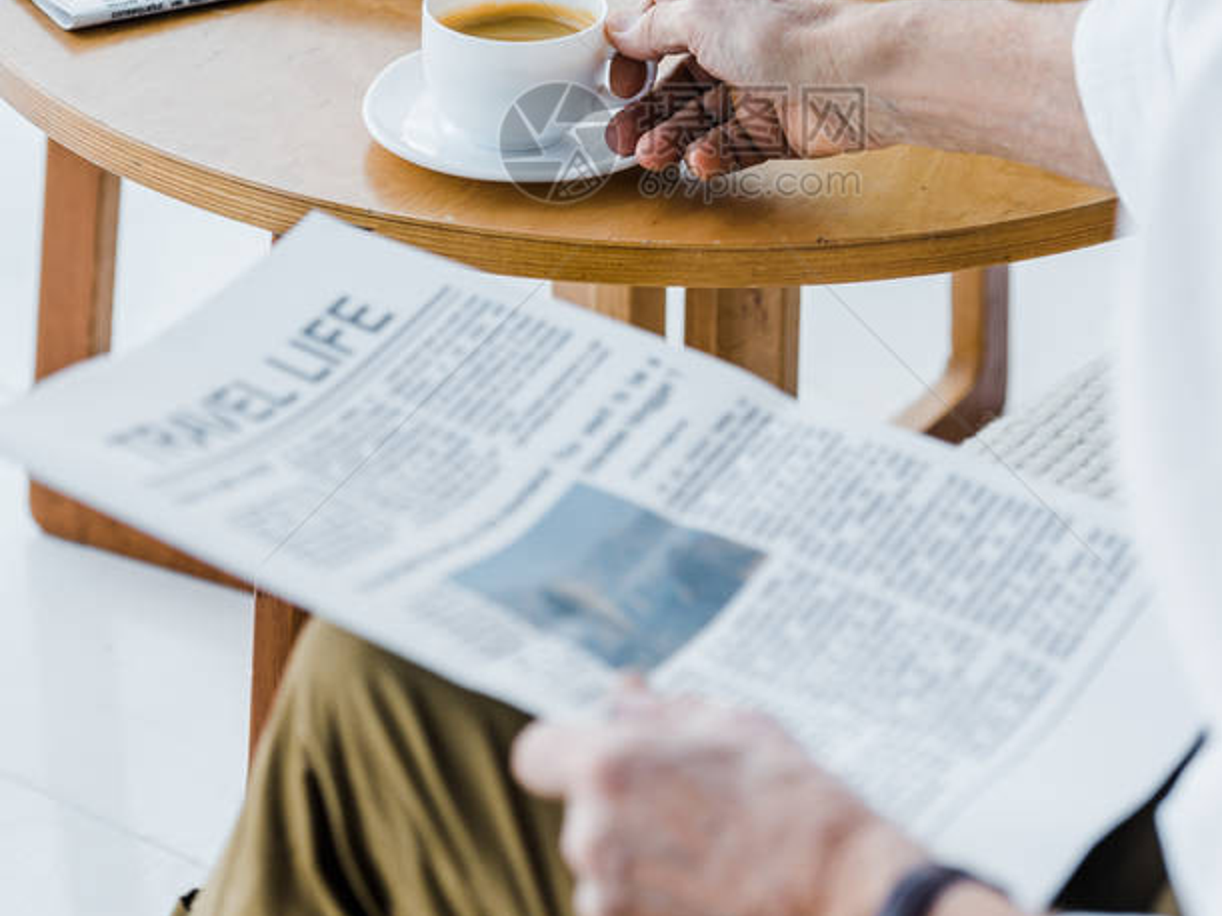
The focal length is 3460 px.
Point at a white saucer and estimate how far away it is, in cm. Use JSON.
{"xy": [469, 157], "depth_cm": 162.2}
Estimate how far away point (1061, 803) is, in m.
1.30
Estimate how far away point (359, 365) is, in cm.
141.8
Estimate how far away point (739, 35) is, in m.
1.65
